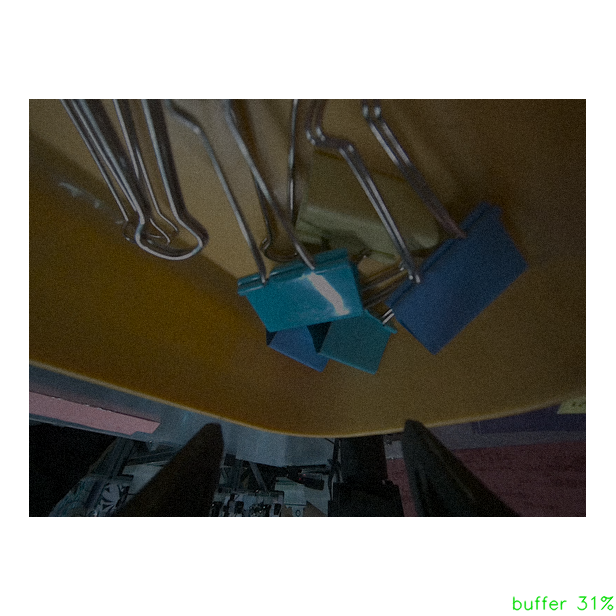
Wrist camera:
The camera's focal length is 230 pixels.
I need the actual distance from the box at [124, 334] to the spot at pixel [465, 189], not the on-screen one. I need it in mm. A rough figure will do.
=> 159mm.
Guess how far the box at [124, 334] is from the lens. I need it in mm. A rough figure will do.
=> 108mm.
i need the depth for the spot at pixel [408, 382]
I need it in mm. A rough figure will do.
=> 136mm.
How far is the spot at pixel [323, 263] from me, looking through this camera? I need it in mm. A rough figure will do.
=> 101mm.
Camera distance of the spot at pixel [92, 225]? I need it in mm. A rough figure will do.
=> 108mm.
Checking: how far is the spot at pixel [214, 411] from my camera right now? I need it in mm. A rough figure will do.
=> 127mm.
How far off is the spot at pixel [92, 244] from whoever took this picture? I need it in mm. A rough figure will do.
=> 107mm.
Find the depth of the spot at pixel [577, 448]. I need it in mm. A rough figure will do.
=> 378mm.
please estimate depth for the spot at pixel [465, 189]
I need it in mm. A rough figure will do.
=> 94mm.
